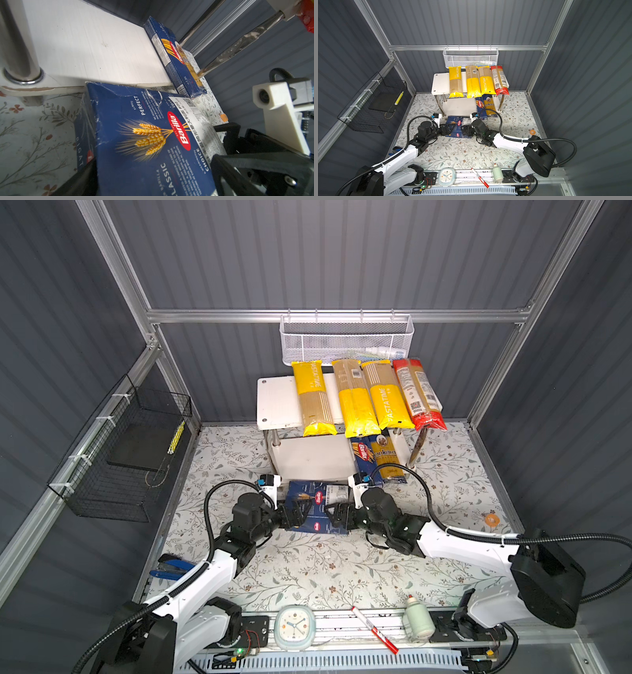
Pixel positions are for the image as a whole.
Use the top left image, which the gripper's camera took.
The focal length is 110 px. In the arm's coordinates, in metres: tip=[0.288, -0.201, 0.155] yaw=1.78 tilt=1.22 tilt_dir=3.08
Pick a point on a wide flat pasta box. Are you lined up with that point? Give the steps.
Wide flat pasta box: pixel (144, 136)
Going straight down, the gripper lands at: (153, 162)
Offset right in the image ≈ -0.009 m
Offset up in the image ≈ 0.021 m
Image right, in the arm's axes = (cos(yaw), sin(yaw)) = (cos(1.78), sin(1.78)) = (-0.208, 0.978)
Image up, in the arm's axes = (-sin(yaw), cos(yaw)) = (-0.978, -0.208)
Move = offset right × image right + offset up × image up = -0.009 × (-0.208, 0.978) + 0.021 × (-0.978, -0.208) = (-0.019, -0.013) m
New position = tip + move = (0.288, -0.201) + (-0.019, -0.013) = (0.269, -0.214) m
Distance to move = √((-0.019)² + (-0.013)²) = 0.023 m
Lined up (within 0.02 m)? 0.023 ≥ 0.02, so no
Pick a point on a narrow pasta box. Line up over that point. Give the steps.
Narrow pasta box: pixel (173, 55)
Going straight down, the gripper lands at: (153, 162)
Offset right in the image ≈ 0.083 m
Offset up in the image ≈ 0.261 m
Image right, in the arm's axes = (cos(yaw), sin(yaw)) = (cos(1.78), sin(1.78)) = (-0.208, 0.978)
Image up, in the arm's axes = (-sin(yaw), cos(yaw)) = (-0.978, -0.208)
Move = offset right × image right + offset up × image up = 0.083 × (-0.208, 0.978) + 0.261 × (-0.978, -0.208) = (-0.273, 0.027) m
New position = tip + move = (0.288, -0.201) + (-0.273, 0.027) = (0.015, -0.174) m
Distance to move = √((-0.273)² + 0.027²) = 0.274 m
Lined up before moving (within 0.02 m)? 0.274 ≥ 0.02, so no
